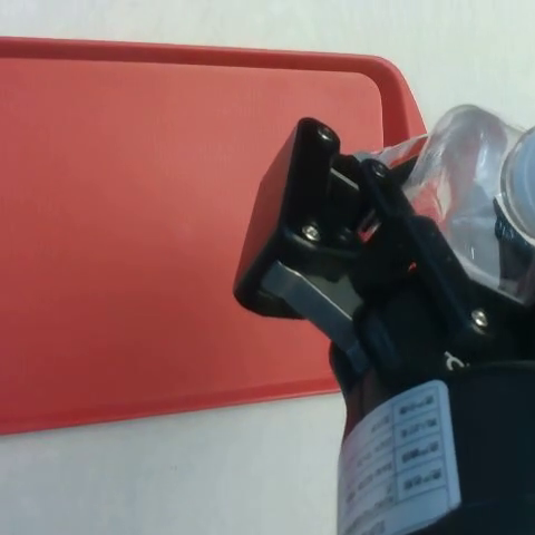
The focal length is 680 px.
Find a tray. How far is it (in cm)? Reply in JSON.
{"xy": [145, 212], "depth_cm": 48.8}
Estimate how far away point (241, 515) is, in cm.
51.7
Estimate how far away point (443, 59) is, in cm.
56.2
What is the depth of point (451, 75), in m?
0.56
